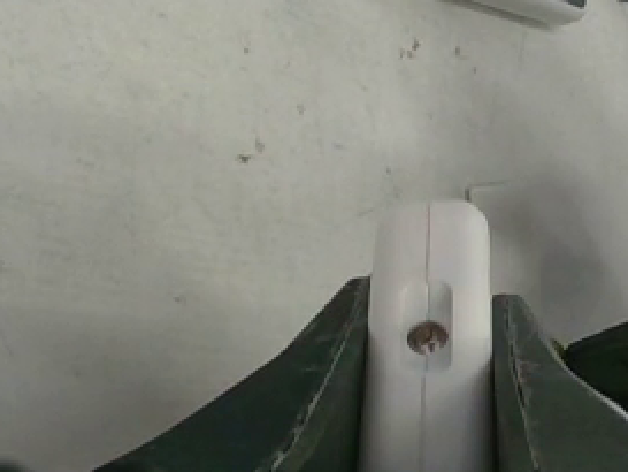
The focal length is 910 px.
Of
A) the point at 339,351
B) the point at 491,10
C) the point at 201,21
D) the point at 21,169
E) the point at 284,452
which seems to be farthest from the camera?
the point at 491,10

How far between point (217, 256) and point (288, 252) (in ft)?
0.079

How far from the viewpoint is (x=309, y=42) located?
25.7 centimetres

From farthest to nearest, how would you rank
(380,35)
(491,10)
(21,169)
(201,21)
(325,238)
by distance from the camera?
(491,10) > (380,35) > (325,238) > (201,21) > (21,169)

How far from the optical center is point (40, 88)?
0.653 ft

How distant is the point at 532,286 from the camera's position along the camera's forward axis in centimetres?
33.1

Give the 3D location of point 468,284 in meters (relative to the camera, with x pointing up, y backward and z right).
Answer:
(-0.006, -0.115, 0.020)

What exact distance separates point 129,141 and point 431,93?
117mm

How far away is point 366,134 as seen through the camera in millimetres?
272

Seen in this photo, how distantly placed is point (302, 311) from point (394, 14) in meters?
0.101

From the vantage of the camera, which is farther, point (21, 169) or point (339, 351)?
point (21, 169)

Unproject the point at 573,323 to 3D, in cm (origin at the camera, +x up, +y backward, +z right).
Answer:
(-3.5, -35.4, 10.4)

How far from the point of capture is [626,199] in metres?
0.398

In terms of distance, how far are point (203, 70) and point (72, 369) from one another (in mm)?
78

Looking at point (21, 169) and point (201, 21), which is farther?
point (201, 21)

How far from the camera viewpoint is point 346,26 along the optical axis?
0.268m

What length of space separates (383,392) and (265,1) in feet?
0.554

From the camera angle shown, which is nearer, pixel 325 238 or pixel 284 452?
pixel 284 452

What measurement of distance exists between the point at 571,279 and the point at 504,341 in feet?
0.846

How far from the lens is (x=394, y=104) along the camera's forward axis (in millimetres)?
281

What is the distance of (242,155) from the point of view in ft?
0.778

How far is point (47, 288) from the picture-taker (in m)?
0.198

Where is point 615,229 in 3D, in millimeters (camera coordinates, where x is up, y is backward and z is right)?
(3, -388, 133)
